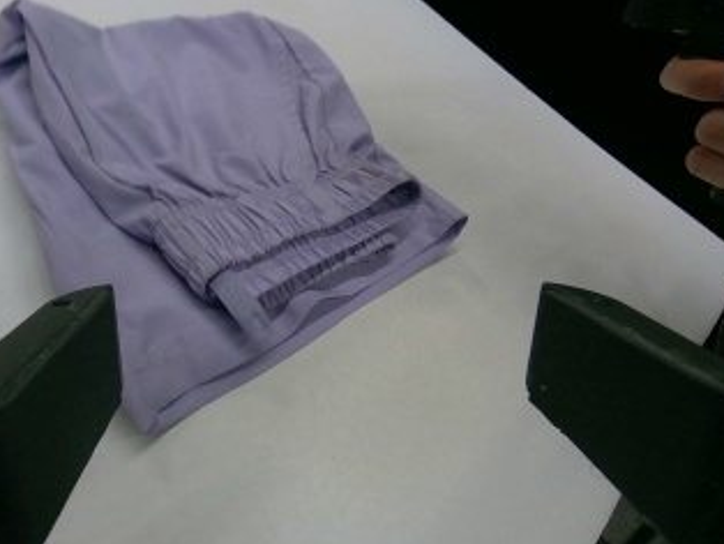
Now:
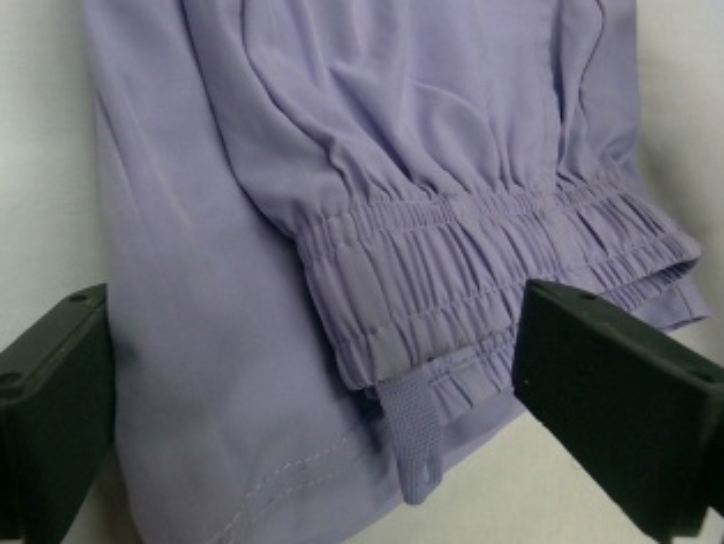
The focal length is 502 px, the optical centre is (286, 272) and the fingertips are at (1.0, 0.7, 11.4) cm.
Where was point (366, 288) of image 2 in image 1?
[185, 241]
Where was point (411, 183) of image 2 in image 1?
[210, 197]
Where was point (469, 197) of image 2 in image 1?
[248, 194]
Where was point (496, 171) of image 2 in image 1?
[267, 179]
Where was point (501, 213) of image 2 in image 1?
[273, 196]
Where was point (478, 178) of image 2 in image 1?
[256, 185]
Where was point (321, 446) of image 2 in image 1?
[190, 325]
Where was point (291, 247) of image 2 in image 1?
[153, 246]
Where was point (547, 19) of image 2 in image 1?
[293, 101]
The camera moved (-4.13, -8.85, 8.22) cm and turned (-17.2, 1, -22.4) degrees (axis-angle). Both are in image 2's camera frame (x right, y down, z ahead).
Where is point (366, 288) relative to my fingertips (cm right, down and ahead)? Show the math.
Same point in image 1: (185, 241)
Lens distortion: small
Corrected for the turn = (185, 241) rotated by (17.2, -1, 22.4) degrees = (220, 43)
Parallax in y = 43 - 288 = -245 px
Pixels from centre = 43 - 272 = -229 px
Depth = (focal length * move down - pixels from centre * move ahead) / parallax = (502 * (-8.85) - (-229) * 8.22) / (-245) = (-4442.7 - (-1882.38)) / (-245) = -2560.32 / (-245) = 10.5 cm
Right of the camera = (x - centre x) * depth / focal length = (366 - 286) * 10.5 / 502 = 1.7 cm
Down from the camera = (y - centre y) * depth / focal length = (288 - 272) * 10.5 / 502 = 0.3 cm
Offset = (right, down, depth) - fingertips = (1.7, 0.3, 10.5) - (1.0, 0.7, 11.4) = (0.7, -0.4, -0.9) cm
If I closed now, would that point be between the fingertips? yes
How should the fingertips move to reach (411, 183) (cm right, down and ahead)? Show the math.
Same point in image 1: (210, 197)
Lens distortion: small
Corrected for the turn = (210, 197) rotated by (17.2, -1, 22.4) degrees = (262, 5)
Parallax in y = 5 - 183 = -178 px
Pixels from centre = 5 - 272 = -267 px
Depth = (focal length * move down - pixels from centre * move ahead) / parallax = (502 * (-8.85) - (-267) * 8.22) / (-178) = (-4442.7 - (-2194.74)) / (-178) = -2247.96 / (-178) = 12.6 cm
Right of the camera = (x - centre x) * depth / focal length = (411 - 286) * 12.6 / 502 = 3.1 cm
Down from the camera = (y - centre y) * depth / focal length = (183 - 272) * 12.6 / 502 = -2.2 cm
Offset = (right, down, depth) - fingertips = (3.1, -2.2, 12.6) - (1.0, 0.7, 11.4) = (2.1, -2.9, 1.2) cm
If I closed now, would that point be between the fingertips? no
